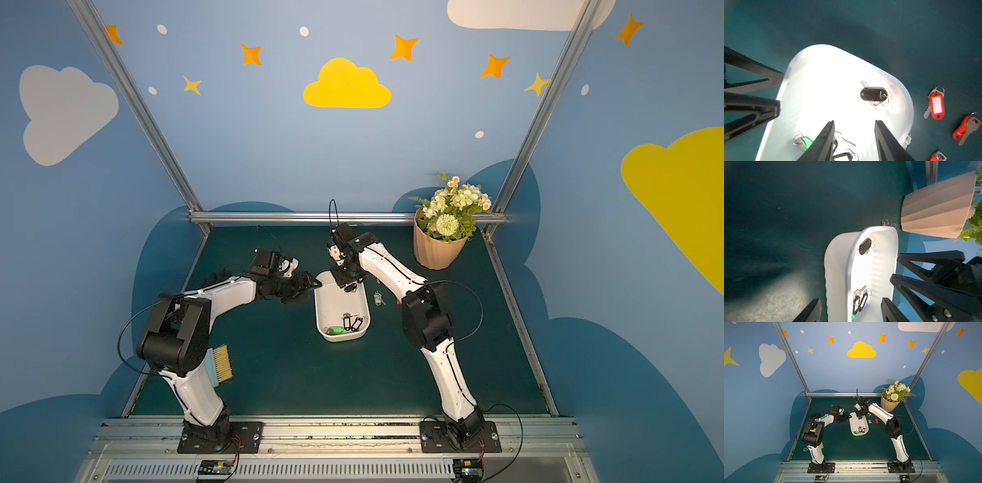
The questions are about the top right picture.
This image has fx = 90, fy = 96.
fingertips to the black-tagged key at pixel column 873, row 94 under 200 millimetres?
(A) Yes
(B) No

A

